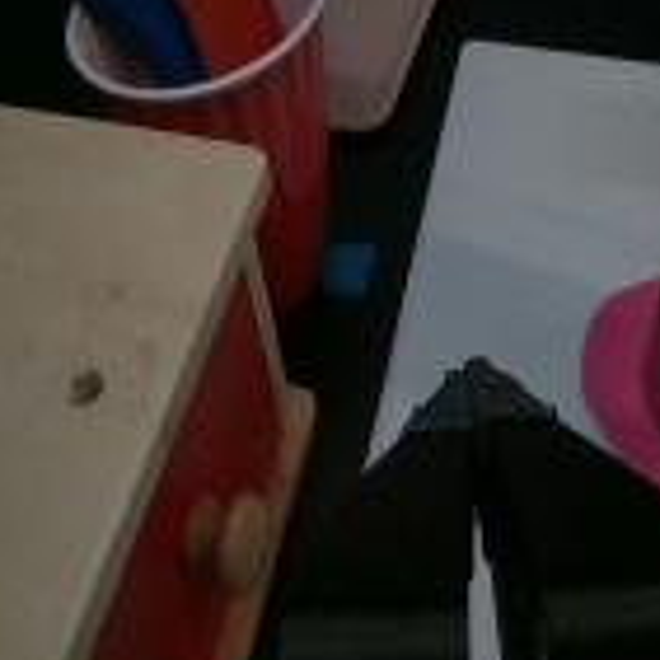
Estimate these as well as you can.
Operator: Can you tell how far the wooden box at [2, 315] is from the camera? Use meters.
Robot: The camera is 0.208 m from the wooden box at [2, 315].
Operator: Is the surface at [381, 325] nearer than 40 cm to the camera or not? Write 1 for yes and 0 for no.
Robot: 1
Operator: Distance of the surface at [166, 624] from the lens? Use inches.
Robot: Depth: 8.4 in.
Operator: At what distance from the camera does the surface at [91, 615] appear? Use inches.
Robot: It's about 6.6 in away.
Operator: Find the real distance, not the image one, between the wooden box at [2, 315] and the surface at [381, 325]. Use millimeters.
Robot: I'd say 160 mm.
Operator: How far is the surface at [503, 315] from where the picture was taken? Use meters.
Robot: 0.315 m.
